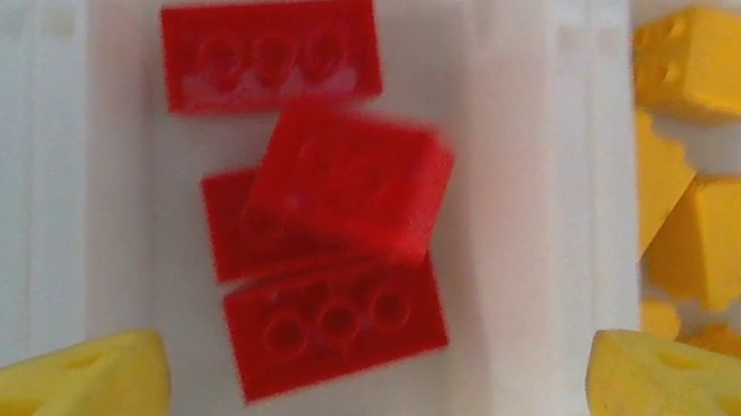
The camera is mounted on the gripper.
Of the two objects the red lego at x=244, y=57 and the yellow lego at x=711, y=65, which is at the smaller distance from the gripper's fingertips?
a: the red lego
b: the yellow lego
-> a
Picture the camera frozen in place: which way must the cropped yellow brick at x=717, y=255 move to reach the horizontal centre of the image?
a: right
b: left
-> b
Assuming the cropped yellow brick at x=717, y=255 stays put, should the red lego at x=244, y=57 be carried down or up in the picture to reach it?
a: up
b: down
-> b
Would the fingertips go beyond being level with the cropped yellow brick at x=717, y=255 if the gripper moved 0.06 meters the way it points?
a: No
b: Yes
-> a
